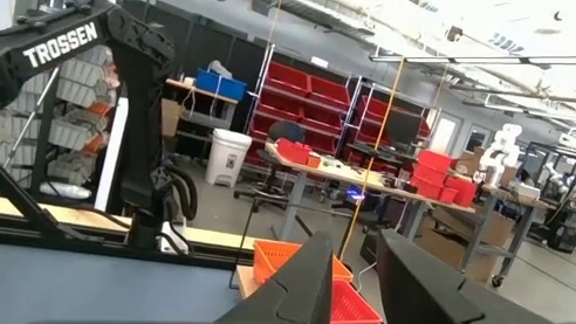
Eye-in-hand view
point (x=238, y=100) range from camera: 384 cm
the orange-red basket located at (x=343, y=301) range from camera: 60 cm
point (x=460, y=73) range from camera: 477 cm
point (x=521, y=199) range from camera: 318 cm
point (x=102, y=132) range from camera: 266 cm
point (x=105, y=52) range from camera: 249 cm
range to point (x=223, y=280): 71 cm
